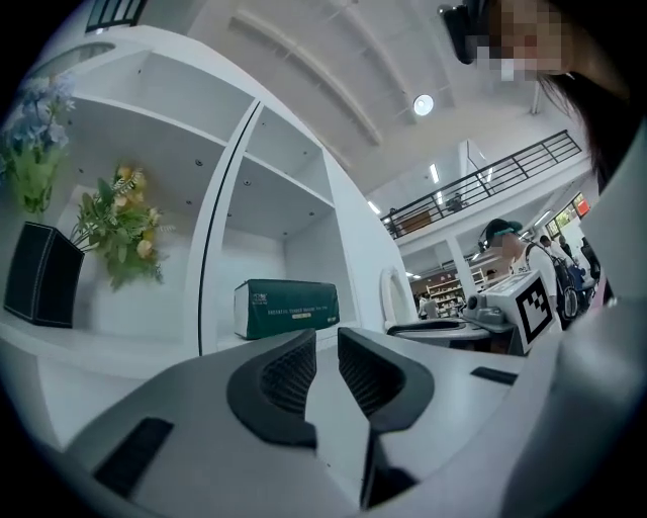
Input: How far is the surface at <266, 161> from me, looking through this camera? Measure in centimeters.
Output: 52.6 cm
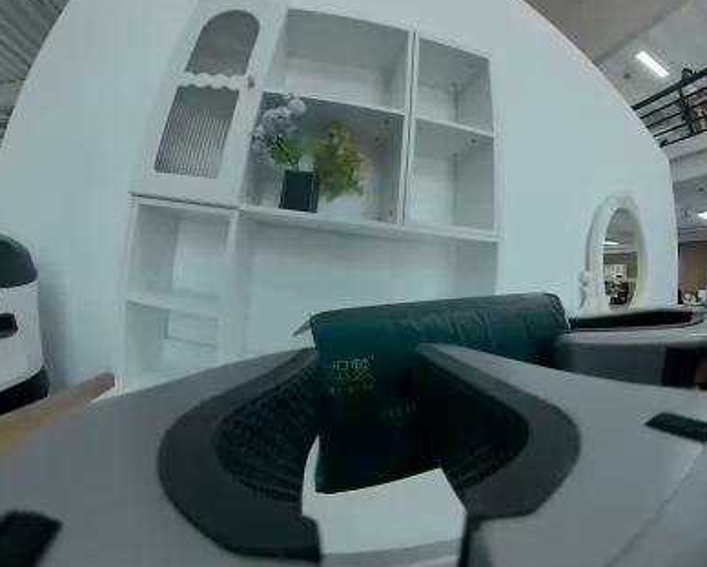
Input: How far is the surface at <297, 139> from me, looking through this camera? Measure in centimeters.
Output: 61.9 cm
